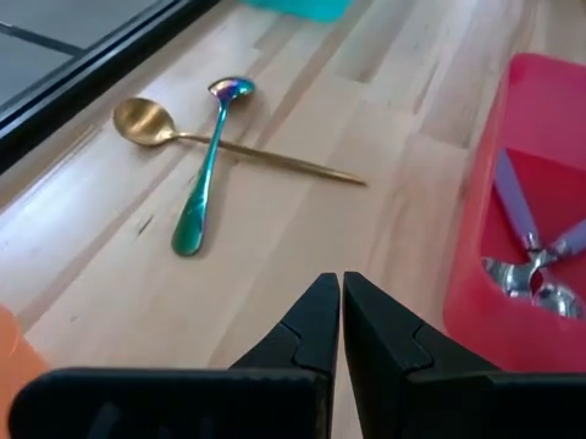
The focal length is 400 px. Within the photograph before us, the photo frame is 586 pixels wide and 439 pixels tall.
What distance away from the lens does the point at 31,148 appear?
0.903 ft

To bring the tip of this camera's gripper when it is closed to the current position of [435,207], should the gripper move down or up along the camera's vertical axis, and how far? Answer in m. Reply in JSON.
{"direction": "up", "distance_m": 0.028}

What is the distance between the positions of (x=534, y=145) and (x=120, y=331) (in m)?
0.289

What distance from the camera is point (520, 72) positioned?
0.246 m

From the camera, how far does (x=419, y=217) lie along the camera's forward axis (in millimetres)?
247

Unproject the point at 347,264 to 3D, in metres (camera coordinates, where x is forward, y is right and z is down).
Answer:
(0.225, 0.031, 0.026)

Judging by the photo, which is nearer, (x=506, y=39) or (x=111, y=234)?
(x=111, y=234)

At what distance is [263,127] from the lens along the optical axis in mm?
295

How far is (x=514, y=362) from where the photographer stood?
0.164 m

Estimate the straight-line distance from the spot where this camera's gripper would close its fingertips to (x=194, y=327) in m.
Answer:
0.117

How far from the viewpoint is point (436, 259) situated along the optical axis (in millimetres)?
228

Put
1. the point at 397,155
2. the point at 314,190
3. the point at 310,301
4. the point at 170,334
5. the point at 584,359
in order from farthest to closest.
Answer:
1. the point at 397,155
2. the point at 314,190
3. the point at 170,334
4. the point at 584,359
5. the point at 310,301

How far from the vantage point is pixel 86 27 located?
2.072 meters

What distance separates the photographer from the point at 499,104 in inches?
8.53

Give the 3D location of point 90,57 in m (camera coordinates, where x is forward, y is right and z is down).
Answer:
(0.315, -0.158, -0.127)

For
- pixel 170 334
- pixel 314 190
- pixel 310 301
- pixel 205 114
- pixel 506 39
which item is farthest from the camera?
pixel 506 39

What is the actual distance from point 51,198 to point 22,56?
2093 mm

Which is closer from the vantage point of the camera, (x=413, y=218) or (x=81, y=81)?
(x=413, y=218)

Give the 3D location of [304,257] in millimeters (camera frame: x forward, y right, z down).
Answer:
(227, 7, 22)

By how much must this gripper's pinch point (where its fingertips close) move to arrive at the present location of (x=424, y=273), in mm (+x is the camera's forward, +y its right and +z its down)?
(113, 60, 11)

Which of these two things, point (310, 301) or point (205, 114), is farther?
point (205, 114)

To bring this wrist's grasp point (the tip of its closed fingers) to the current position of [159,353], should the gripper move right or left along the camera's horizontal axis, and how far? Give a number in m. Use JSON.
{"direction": "left", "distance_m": 0.079}

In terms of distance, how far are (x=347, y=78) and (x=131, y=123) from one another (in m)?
0.177

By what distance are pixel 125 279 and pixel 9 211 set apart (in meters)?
0.092

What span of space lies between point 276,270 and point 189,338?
5.8cm

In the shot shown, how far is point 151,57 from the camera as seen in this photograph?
0.348m

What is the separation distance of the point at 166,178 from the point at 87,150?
6.4cm
